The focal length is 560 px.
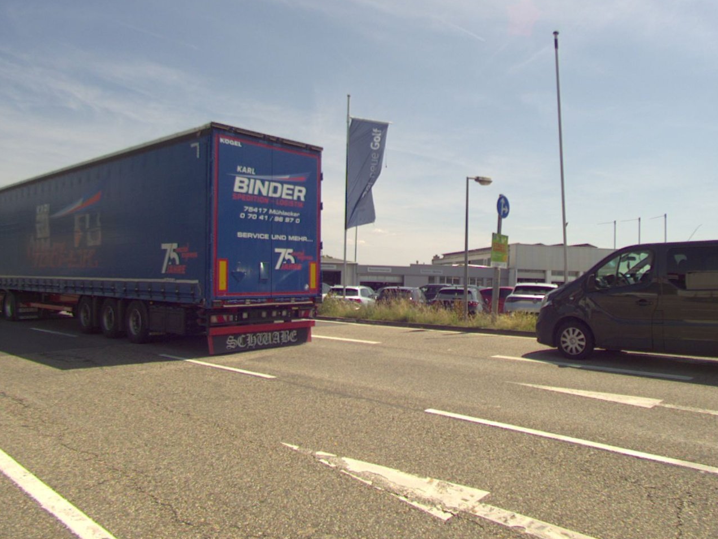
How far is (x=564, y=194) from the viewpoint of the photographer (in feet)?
46.6

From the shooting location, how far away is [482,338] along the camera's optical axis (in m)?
10.5

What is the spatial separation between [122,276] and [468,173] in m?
8.88

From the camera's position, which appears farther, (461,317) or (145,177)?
(461,317)

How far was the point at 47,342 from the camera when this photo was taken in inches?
438

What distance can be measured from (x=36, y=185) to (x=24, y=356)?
321 inches

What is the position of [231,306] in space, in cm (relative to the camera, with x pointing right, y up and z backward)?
(-233, -67, -1068)

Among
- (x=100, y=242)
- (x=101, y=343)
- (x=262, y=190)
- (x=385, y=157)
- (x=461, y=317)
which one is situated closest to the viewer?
(x=262, y=190)

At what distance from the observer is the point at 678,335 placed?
7.96 m

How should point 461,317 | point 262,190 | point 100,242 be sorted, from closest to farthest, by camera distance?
point 262,190 → point 100,242 → point 461,317

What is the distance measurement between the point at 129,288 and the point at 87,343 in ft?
5.27

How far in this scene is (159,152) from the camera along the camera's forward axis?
1116cm

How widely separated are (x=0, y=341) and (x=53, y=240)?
441 centimetres

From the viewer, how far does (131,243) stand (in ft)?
39.6

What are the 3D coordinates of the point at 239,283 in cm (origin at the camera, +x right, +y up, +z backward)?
(-201, -23, -984)

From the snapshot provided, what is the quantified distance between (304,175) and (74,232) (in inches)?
269

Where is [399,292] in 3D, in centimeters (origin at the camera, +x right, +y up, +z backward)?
(122, -67, -1688)

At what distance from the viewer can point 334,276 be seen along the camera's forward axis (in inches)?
447

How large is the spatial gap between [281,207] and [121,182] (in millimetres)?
4203

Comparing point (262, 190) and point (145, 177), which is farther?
point (145, 177)

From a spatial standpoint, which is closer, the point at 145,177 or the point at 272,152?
the point at 272,152

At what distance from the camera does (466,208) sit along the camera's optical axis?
15.1 m

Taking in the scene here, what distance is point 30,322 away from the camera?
15.1m
